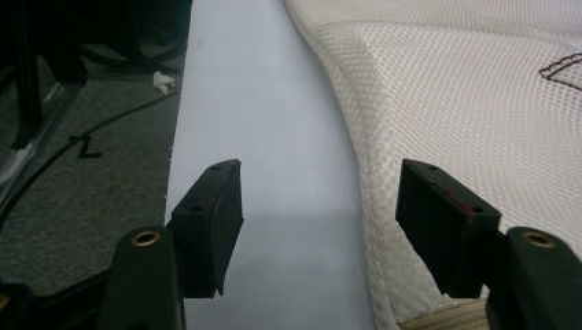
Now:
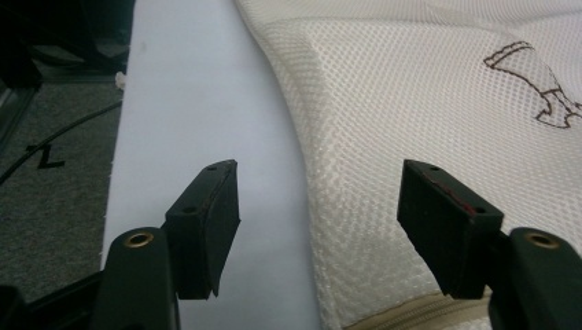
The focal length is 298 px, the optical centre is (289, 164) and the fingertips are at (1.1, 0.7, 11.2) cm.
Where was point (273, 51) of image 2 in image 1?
[327, 52]
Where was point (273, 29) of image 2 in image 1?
[328, 30]
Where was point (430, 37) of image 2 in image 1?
[484, 45]
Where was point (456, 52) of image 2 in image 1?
[510, 62]
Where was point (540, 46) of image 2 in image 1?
out of view
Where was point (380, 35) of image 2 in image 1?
[434, 40]
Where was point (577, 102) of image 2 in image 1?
out of view
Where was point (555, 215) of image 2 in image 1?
out of view
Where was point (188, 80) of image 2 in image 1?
[241, 76]
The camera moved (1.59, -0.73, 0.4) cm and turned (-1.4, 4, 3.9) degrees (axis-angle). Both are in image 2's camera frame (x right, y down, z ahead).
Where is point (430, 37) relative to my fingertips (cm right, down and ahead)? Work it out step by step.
Match in image 1: (484, 45)
Lens distortion: small
Corrected for the turn = (484, 45) rotated by (1.4, -4, -3.9) degrees = (449, 30)
Shift in x = 449 − 430 = 19 px
Pixels from centre = 449 − 289 = 160 px
Depth = (focal length × move right − pixels from centre × move ahead) ÷ shift = (298 × 1.59 − 160 × 0.4) ÷ 19 = (473.82 − 64) ÷ 19 = 409.82 ÷ 19 = 21.6 cm
Right of the camera = (x − centre x) × depth ÷ focal length = (430 − 289) × 21.6 ÷ 298 = 10.2 cm
Down from the camera = (y − centre y) × depth ÷ focal length = (37 − 164) × 21.6 ÷ 298 = -9.2 cm
Offset = (right, down, depth) − fingertips = (10.2, -9.2, 21.6) − (1.1, 0.7, 11.2) = (9.1, -9.9, 10.4) cm
Would the fingertips close on that exact spot? no
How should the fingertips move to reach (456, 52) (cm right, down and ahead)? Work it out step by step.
Match in image 1: (510, 62)
Lens distortion: small
Corrected for the turn = (510, 62) rotated by (1.4, -4, -3.9) degrees = (474, 45)
Shift in x = 474 − 456 = 18 px
Pixels from centre = 474 − 289 = 185 px
Depth = (focal length × move right − pixels from centre × move ahead) ÷ shift = (298 × 1.59 − 185 × 0.4) ÷ 18 = (473.82 − 74) ÷ 18 = 399.82 ÷ 18 = 22.2 cm
Right of the camera ≈ 12.6 cm
Down from the camera ≈ -8.4 cm
Offset = (right, down, depth) − fingertips = (12.6, -8.4, 22.2) − (1.1, 0.7, 11.2) = (11.5, -9.1, 11.0) cm
Would the fingertips close on that exact spot? no
